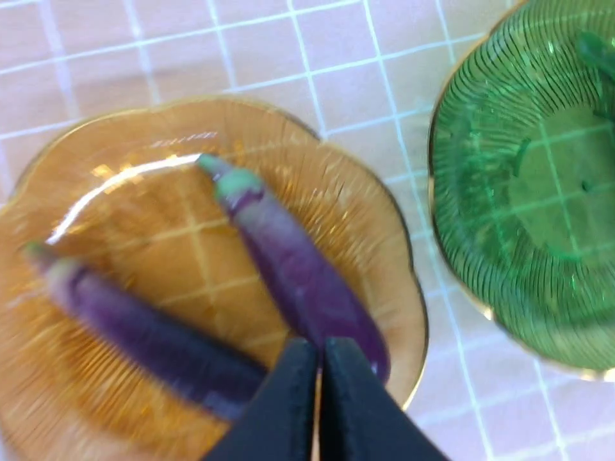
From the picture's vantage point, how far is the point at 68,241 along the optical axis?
0.33 metres

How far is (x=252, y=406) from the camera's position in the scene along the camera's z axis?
87 millimetres

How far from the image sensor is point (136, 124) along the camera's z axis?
1.024 ft

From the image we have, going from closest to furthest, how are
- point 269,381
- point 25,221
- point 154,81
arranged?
point 269,381
point 25,221
point 154,81

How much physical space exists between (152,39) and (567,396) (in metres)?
0.34

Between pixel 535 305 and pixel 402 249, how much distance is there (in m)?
0.10

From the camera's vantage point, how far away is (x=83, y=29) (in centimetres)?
34.5

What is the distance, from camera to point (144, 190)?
1.089 ft

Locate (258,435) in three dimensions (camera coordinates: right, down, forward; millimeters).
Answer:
(-7, 28, 79)

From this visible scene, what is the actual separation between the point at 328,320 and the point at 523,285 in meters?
0.14

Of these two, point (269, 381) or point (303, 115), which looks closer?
point (269, 381)

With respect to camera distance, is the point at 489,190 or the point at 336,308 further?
the point at 489,190

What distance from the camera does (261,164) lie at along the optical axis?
13.03 inches

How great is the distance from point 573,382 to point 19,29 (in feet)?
1.33

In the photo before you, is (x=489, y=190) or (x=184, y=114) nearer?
(x=184, y=114)

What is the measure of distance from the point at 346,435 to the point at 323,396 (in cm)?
2.4

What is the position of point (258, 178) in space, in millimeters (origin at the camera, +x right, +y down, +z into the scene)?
(-28, -30, 327)

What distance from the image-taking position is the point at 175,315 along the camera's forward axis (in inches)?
13.49

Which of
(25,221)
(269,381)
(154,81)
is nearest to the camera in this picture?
(269,381)

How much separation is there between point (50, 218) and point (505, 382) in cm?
29.0

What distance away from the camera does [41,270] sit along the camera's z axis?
310mm

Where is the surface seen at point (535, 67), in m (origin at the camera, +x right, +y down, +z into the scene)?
(0.141, -0.101, 0.362)

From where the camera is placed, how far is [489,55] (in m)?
0.34
